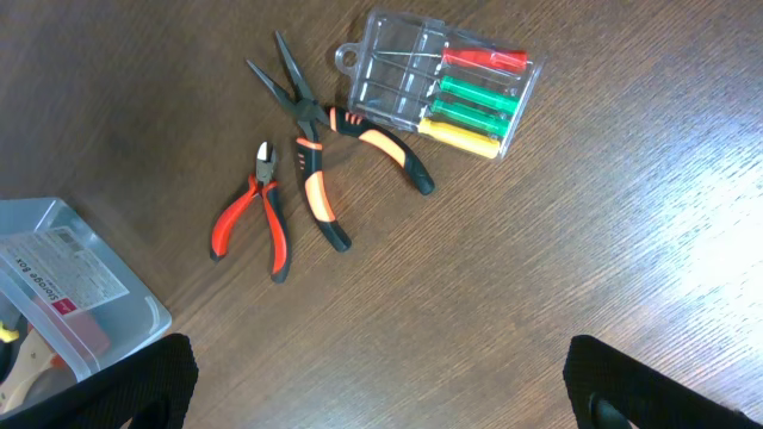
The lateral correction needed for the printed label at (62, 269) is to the left.
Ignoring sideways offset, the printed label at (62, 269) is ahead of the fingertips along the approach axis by one hundred eighty-three millimetres.
